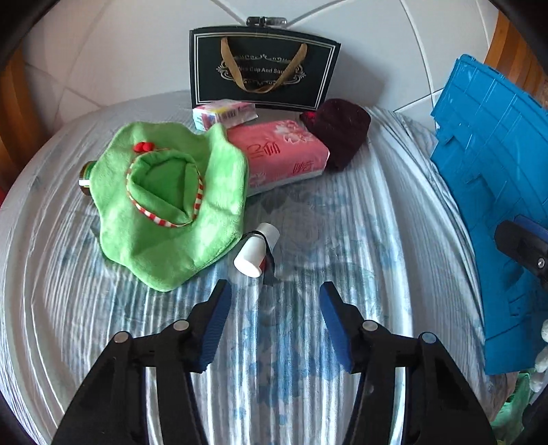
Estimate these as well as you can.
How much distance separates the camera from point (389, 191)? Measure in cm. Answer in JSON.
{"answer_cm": 29.1}
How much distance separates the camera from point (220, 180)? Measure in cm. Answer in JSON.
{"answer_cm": 21.0}
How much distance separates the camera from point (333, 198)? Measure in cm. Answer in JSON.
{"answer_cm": 27.1}
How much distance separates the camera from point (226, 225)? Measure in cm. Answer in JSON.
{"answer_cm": 18.8}
